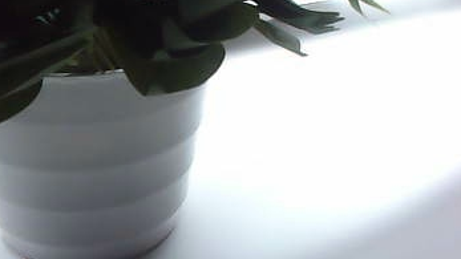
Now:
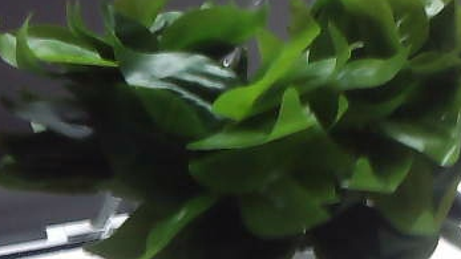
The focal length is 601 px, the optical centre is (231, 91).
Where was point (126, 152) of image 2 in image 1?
out of view
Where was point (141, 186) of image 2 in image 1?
out of view
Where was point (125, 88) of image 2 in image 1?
out of view
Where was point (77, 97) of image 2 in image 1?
out of view
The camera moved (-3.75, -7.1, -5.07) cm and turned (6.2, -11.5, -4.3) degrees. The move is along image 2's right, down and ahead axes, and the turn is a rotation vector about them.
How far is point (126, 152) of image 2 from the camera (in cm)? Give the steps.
Same point in image 1: out of view, so can't triangulate
Estimated depth ≈ 27.6 cm
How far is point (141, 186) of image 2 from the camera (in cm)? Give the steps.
Same point in image 1: out of view, so can't triangulate
Estimated depth ≈ 27.6 cm
